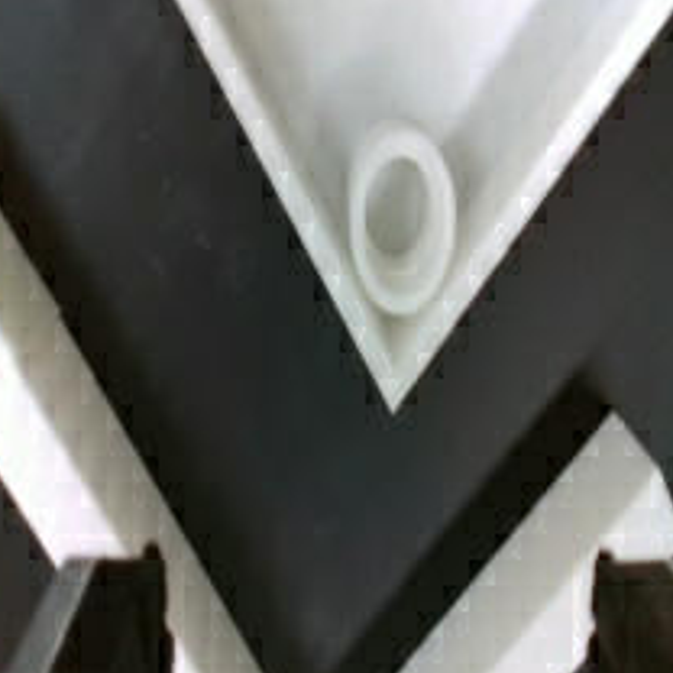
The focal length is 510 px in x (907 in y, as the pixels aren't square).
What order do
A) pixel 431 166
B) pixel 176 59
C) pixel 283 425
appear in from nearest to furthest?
pixel 431 166 < pixel 176 59 < pixel 283 425

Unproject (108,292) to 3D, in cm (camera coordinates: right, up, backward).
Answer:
(-8.2, 0.9, -18.6)

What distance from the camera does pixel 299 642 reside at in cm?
21.2

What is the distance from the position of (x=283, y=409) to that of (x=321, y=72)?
0.234 feet

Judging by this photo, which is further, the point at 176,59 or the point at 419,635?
the point at 419,635

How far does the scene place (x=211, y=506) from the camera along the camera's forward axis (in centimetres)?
20.0

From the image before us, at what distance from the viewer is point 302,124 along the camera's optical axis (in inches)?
6.93

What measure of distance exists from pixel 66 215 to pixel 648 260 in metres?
0.21

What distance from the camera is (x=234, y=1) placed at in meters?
0.17

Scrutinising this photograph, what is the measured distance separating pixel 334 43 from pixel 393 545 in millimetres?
111

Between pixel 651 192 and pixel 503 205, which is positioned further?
pixel 651 192

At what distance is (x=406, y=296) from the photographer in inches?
6.18

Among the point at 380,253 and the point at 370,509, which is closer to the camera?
the point at 380,253

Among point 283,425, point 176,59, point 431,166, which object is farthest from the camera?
point 283,425

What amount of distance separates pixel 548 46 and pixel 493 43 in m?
0.02

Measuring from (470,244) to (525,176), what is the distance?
0.065ft

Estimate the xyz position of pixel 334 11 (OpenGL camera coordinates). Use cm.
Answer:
(-0.1, 6.1, -17.0)

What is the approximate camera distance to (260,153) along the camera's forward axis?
150 millimetres

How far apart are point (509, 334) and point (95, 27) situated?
158 millimetres

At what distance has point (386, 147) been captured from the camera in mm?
151

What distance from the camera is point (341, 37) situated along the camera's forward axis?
17.2 cm

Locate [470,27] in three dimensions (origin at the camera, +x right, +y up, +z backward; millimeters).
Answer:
(46, 59, -172)

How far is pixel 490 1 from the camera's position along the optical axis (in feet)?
0.56
